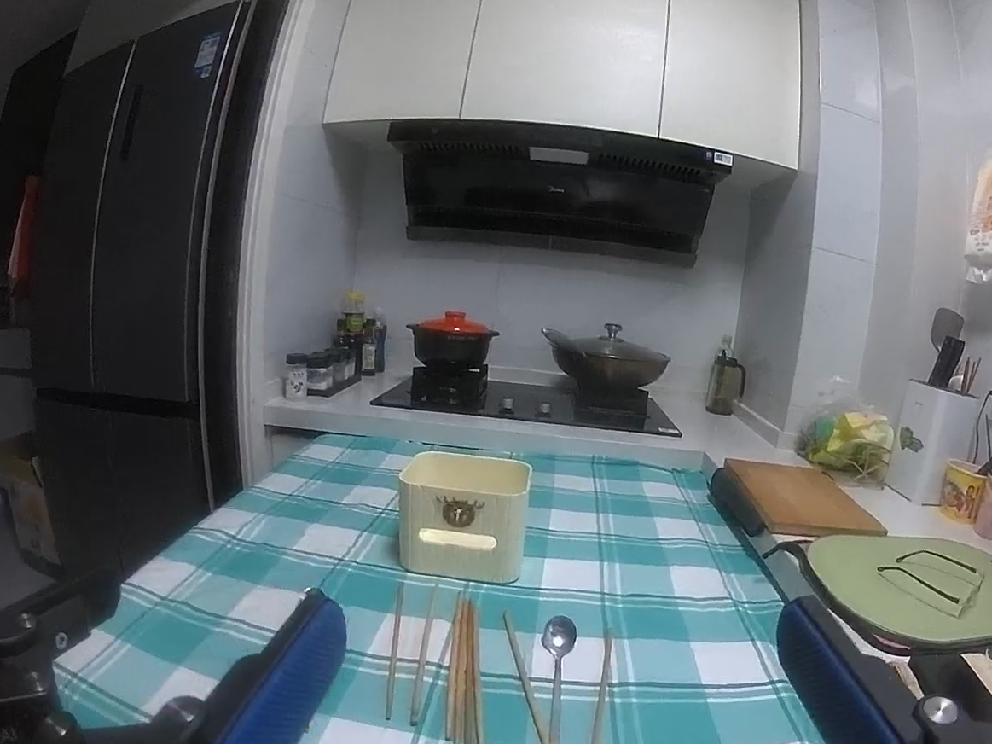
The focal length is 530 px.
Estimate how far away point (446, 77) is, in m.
1.067
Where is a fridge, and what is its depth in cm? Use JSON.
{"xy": [130, 404], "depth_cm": 103.8}
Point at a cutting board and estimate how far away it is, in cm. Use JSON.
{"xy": [797, 501], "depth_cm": 80.6}
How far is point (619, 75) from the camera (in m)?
1.068
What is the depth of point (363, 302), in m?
1.532
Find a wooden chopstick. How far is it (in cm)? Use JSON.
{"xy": [527, 689], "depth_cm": 45.8}
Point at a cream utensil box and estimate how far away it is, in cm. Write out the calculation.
Location: (461, 505)
Edge pixels: (399, 510), (526, 523)
Span in pixels = sqrt((526 - 399)**2 + (523 - 510)**2) = 128 px
Real span ~ 15.6 cm
Distance = focal length * real span / span in pixels = 530 * 15.6 / 128 = 64.6 cm
